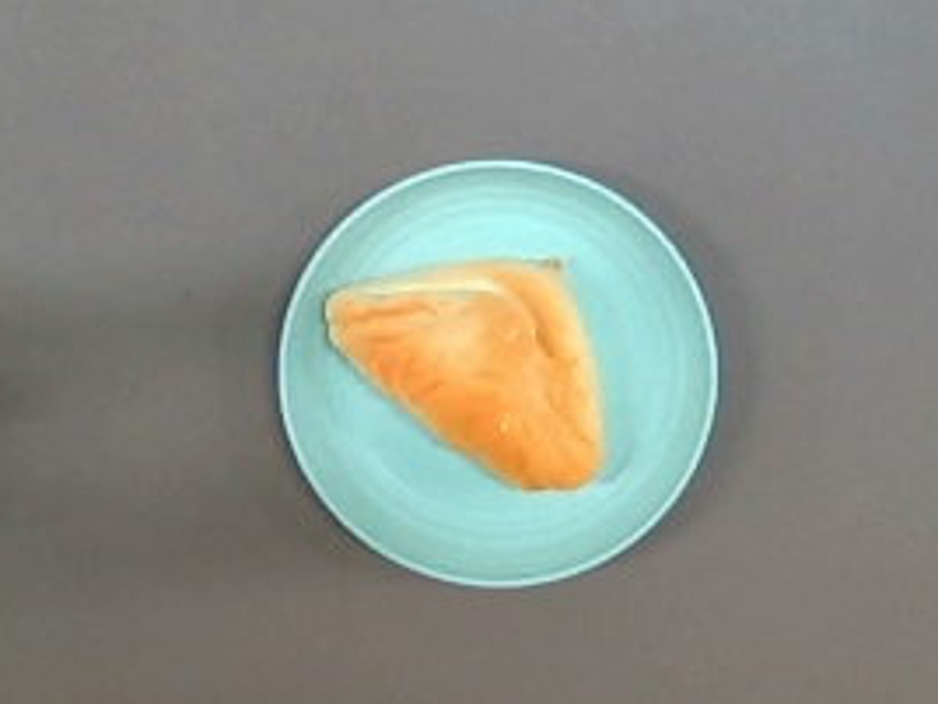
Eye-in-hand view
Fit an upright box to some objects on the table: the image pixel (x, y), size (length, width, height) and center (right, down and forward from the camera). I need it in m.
light green plate: [407, 499], [0.198, 0.195, 0.016], [0.013, 0.012, 0.633] m

